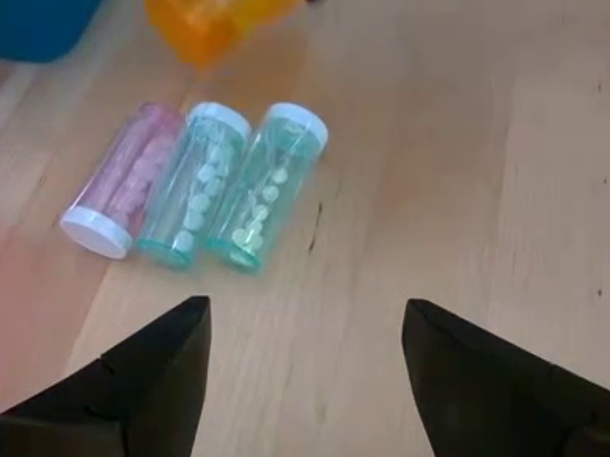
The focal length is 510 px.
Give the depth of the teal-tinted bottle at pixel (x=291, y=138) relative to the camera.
196 mm
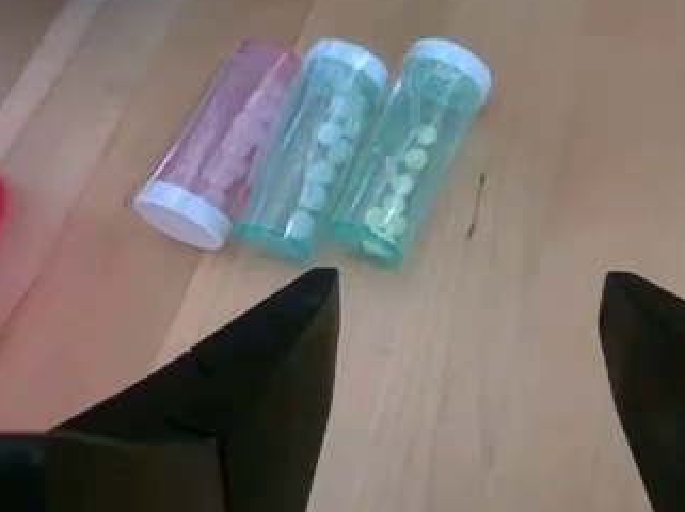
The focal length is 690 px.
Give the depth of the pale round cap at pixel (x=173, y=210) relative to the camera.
188 mm
